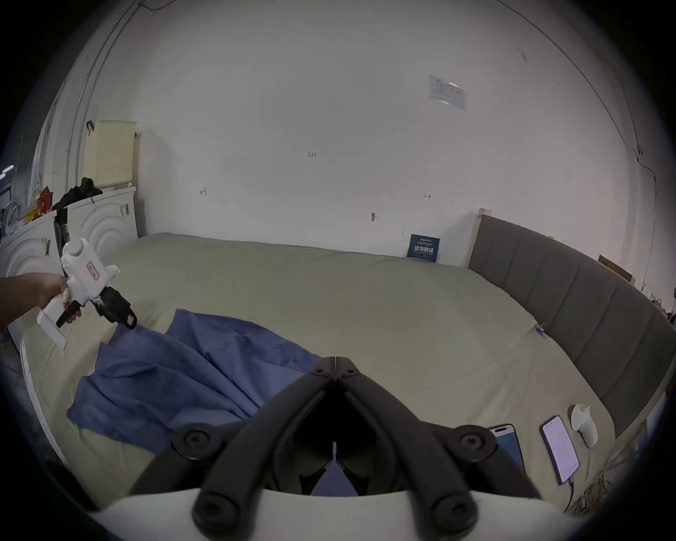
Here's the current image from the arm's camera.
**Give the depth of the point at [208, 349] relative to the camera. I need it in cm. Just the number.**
29.5

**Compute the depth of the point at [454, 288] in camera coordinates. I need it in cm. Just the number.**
67.7

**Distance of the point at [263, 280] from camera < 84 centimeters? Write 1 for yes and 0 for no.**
1

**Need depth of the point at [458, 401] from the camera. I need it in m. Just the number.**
0.265

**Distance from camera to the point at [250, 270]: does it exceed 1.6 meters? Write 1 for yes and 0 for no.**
0

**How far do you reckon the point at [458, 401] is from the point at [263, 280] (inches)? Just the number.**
23.9

